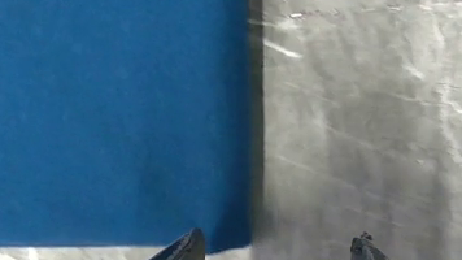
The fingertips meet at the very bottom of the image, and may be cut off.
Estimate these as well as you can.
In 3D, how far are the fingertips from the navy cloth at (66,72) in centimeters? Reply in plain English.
About 11.6 cm straight-line.
